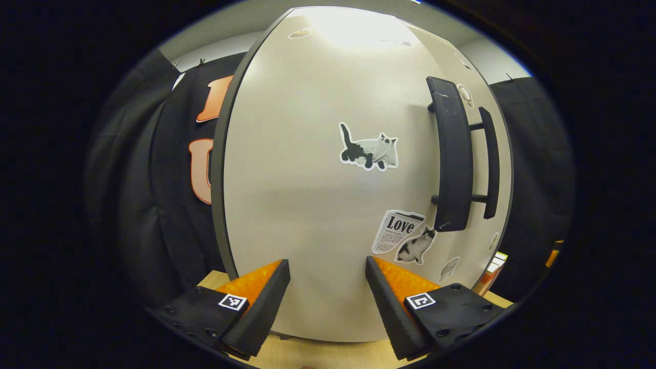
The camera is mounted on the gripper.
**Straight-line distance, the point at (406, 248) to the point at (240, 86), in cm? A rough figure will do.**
They're about 29 cm apart.

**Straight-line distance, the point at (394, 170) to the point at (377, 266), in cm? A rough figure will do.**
They're about 10 cm apart.

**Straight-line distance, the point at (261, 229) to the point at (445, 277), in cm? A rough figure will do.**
They're about 25 cm apart.

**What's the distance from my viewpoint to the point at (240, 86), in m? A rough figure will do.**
About 0.15 m from the camera.

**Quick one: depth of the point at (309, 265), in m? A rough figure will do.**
Looks like 0.16 m.

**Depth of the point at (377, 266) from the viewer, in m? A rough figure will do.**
Looks like 0.12 m.

